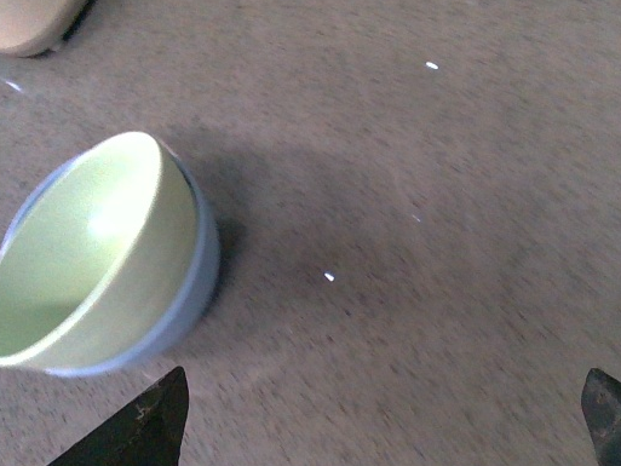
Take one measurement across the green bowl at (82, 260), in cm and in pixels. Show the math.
Real size ≈ 11.8 cm
Opposite edges: (6, 366), (177, 167)
Size in the image = √((177 − 6)² + (366 − 167)²) = 262 px
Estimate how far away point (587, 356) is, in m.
0.231
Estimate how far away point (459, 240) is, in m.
0.269
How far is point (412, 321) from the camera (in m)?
0.262
